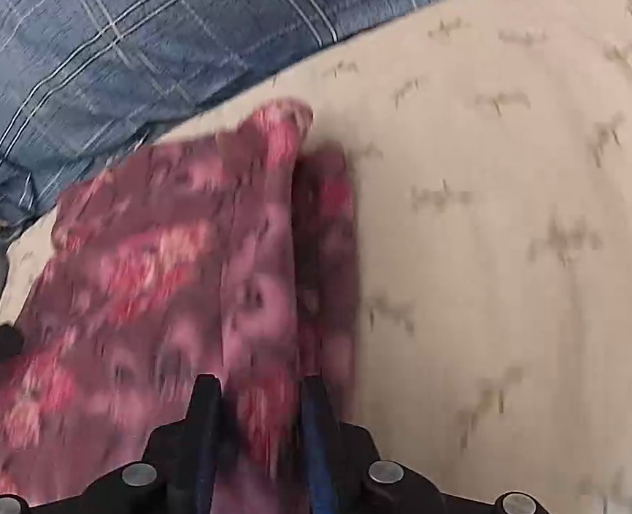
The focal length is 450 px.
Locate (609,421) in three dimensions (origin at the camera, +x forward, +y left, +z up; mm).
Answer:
(99, -83, -44)

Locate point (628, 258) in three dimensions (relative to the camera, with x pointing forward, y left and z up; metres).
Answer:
(0.117, -0.099, 0.000)

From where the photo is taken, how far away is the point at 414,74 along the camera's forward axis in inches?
8.05

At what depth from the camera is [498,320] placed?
0.131 meters

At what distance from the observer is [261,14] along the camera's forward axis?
30.7cm

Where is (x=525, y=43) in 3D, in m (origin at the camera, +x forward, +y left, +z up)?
(0.179, -0.102, 0.099)

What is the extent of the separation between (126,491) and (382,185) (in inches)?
5.82

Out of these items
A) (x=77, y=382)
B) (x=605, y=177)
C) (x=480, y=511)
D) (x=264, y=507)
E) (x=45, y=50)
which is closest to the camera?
(x=480, y=511)

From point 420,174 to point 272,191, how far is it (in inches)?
2.36

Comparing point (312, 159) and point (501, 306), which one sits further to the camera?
point (312, 159)

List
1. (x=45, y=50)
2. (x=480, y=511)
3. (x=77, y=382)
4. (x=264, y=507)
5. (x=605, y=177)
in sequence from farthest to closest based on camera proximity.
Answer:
(x=45, y=50), (x=77, y=382), (x=605, y=177), (x=264, y=507), (x=480, y=511)

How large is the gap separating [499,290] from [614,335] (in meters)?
0.041

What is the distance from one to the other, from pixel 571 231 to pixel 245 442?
11.9cm

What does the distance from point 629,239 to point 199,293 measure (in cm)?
14.9

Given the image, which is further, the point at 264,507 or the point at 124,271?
the point at 124,271

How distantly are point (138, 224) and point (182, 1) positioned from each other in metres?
0.214

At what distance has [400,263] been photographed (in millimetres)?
160

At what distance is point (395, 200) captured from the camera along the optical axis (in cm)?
17.5

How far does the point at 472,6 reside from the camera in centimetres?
21.1

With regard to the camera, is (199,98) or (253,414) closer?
(253,414)

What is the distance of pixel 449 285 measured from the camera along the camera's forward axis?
0.479 ft

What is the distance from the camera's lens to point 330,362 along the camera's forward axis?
0.148 m

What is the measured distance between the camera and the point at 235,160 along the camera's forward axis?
190 mm
